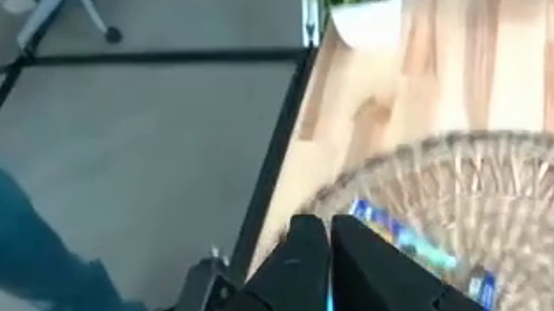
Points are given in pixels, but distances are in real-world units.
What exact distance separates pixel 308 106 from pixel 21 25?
85.97 inches

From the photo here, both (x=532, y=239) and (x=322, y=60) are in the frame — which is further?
(x=322, y=60)

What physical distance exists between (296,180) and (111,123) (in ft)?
4.813

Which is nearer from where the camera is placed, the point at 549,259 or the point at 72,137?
the point at 549,259

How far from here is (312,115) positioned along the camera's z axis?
58.2cm

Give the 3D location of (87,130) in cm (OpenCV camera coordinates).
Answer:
(-63.3, -8.3, 191.3)

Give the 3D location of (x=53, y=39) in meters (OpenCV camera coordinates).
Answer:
(-0.892, -0.465, 2.284)

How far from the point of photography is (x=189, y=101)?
1.834m

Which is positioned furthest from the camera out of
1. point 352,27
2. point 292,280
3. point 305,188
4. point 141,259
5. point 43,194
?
point 43,194

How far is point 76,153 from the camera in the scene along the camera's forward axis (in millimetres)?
1861

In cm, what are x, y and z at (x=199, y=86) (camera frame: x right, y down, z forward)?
(-25.0, -22.3, 185.4)

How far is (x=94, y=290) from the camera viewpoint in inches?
45.48

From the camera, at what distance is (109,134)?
6.125 feet

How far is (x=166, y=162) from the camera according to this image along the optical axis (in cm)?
171.6

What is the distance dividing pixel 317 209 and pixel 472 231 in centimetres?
13.3

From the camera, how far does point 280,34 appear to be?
1.875 m

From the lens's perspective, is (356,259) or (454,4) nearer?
(356,259)

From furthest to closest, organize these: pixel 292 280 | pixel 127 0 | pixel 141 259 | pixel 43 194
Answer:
pixel 127 0
pixel 43 194
pixel 141 259
pixel 292 280

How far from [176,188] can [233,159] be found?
18.2 centimetres

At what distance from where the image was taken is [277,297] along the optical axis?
72mm

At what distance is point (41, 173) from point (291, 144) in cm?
151.1

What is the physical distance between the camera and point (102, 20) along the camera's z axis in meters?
2.167

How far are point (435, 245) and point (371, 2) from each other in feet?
0.782
